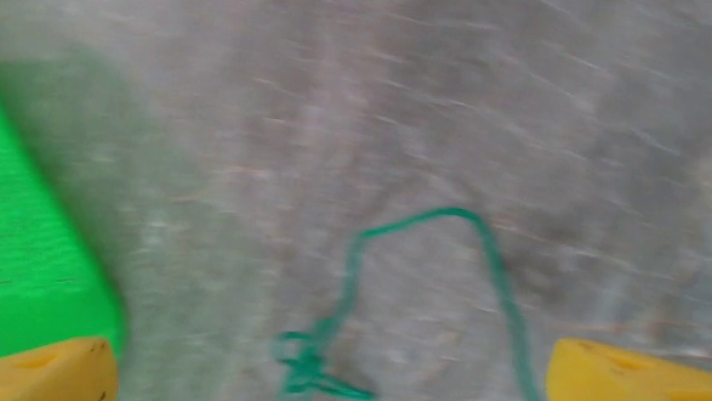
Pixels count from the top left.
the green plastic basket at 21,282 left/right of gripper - left
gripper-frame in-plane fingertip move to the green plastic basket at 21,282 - left: 0.16 meters; down: 0.08 meters
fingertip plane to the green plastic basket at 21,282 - 0.13 meters
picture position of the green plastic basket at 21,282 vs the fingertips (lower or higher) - higher
